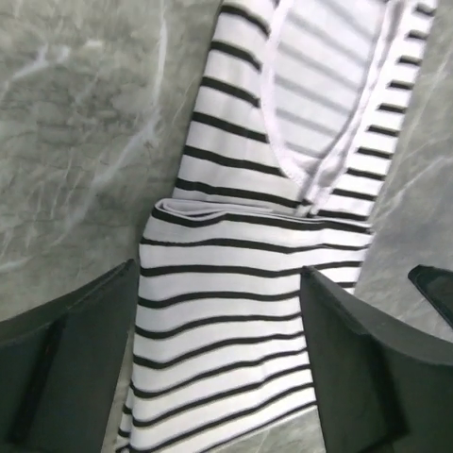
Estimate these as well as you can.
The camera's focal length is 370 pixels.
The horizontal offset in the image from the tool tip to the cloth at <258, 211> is 0.02 m to the right.
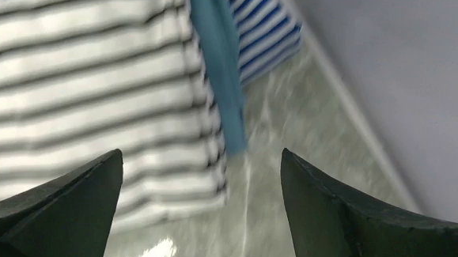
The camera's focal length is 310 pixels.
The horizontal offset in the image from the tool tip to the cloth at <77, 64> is 0.08 m to the left.
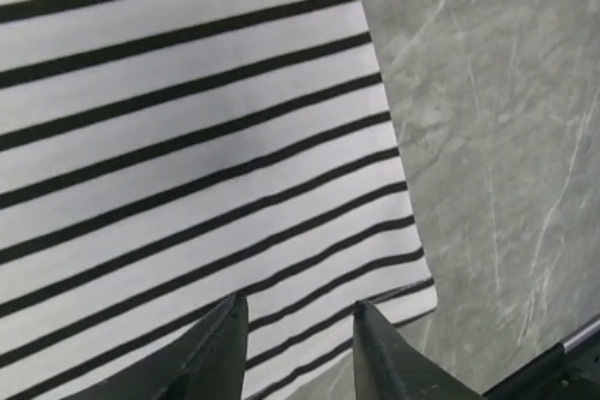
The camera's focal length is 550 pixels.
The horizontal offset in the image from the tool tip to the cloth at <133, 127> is 0.07 m to the left.
